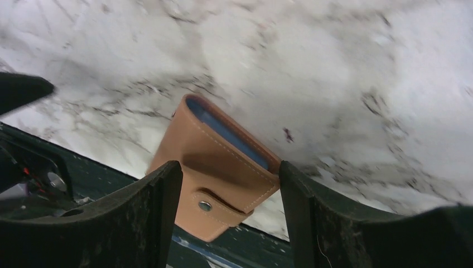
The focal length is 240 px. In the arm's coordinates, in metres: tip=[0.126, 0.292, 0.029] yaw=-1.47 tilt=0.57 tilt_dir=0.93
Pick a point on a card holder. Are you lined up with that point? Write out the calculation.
Card holder: pixel (228, 164)
Where the gripper would land: (229, 166)
Gap right in the image ≈ 0.003 m
Gap up in the image ≈ 0.007 m
Image right, in the arm's axes = (cos(yaw), sin(yaw)) = (cos(-1.47), sin(-1.47)) = (0.101, -0.995)
Image up, in the arm's axes = (-sin(yaw), cos(yaw)) = (0.995, 0.101)
Move = gap right × image right + gap up × image up = 0.003 × (0.101, -0.995) + 0.007 × (0.995, 0.101) = (0.007, -0.002) m
New position = tip + move = (0.126, 0.292) + (0.007, -0.002) = (0.133, 0.290) m
Distance to move = √(0.007² + (-0.002)²) = 0.007 m
Lined up (within 0.02 m)? 0.007 < 0.02, so yes
